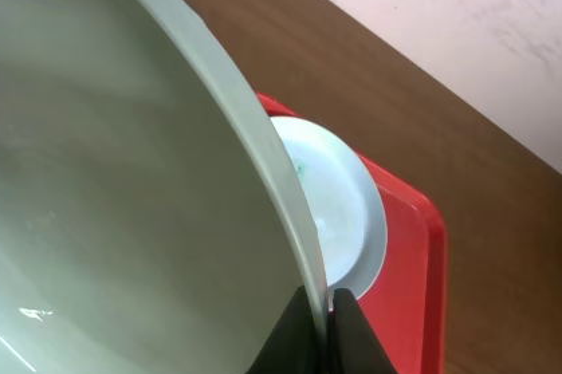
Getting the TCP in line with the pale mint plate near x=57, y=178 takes 7 cm to the left and 1 cm up.
